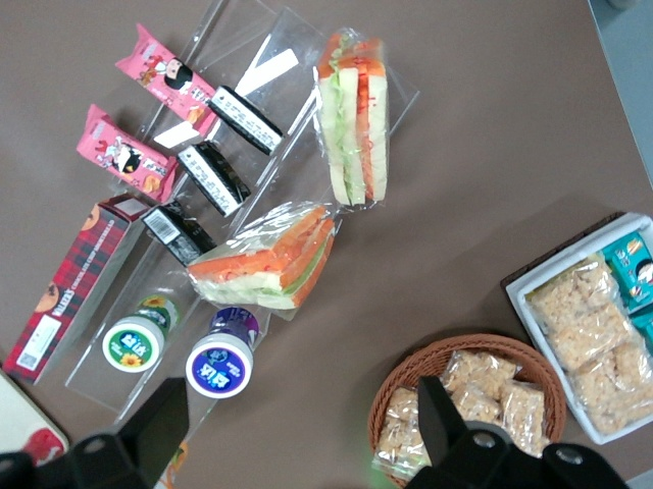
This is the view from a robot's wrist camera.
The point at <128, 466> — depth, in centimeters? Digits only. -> 8.6
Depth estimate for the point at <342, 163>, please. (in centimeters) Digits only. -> 33.3
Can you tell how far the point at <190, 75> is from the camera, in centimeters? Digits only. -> 42.8
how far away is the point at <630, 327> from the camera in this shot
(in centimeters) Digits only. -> 53.7
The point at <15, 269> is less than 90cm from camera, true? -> yes
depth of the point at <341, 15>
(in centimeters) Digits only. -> 48.0
